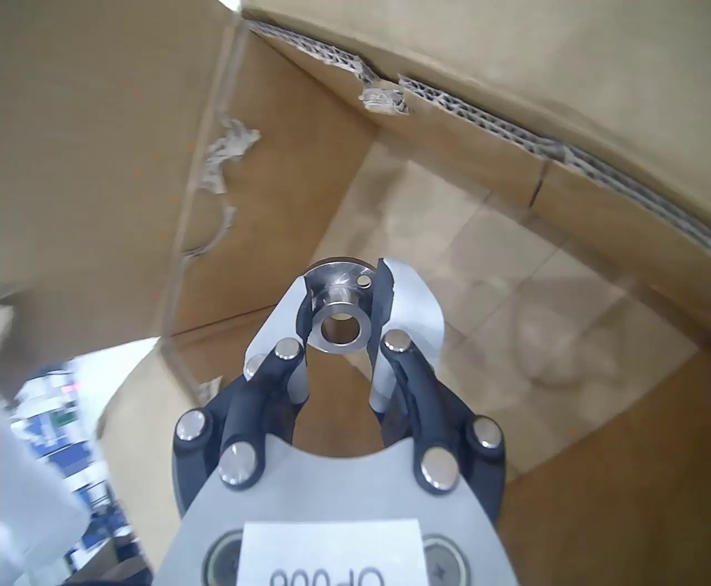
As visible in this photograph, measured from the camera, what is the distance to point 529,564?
14.3 centimetres

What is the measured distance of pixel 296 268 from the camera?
11.58 inches

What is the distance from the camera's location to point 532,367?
20.1 cm

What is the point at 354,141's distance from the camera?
230mm

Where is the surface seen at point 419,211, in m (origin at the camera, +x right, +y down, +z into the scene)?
(0.064, -0.065, 0.234)

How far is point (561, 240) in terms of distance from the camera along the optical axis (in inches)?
7.10

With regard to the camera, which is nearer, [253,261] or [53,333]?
[53,333]

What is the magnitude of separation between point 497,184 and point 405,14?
126mm

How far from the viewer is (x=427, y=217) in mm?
231

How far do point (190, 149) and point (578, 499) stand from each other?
1.043 ft

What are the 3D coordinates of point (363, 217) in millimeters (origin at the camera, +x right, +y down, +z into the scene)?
(17, -68, 266)

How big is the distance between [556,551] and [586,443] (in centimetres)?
8.2

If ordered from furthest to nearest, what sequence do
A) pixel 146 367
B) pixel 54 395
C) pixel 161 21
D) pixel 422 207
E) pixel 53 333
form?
1. pixel 54 395
2. pixel 422 207
3. pixel 146 367
4. pixel 53 333
5. pixel 161 21

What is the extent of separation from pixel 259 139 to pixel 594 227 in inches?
7.58

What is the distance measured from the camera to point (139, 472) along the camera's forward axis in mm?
167

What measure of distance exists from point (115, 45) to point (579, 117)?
0.171 metres

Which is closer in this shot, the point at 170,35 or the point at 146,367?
the point at 170,35

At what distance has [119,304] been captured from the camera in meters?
0.176

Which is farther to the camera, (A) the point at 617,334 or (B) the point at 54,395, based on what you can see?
(B) the point at 54,395

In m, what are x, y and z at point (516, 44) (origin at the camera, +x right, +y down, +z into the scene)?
(0.042, -0.060, 0.060)

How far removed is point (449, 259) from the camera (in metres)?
0.226

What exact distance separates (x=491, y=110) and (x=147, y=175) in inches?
6.56

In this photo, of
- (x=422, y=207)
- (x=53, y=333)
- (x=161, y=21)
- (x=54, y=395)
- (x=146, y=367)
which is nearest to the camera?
(x=161, y=21)
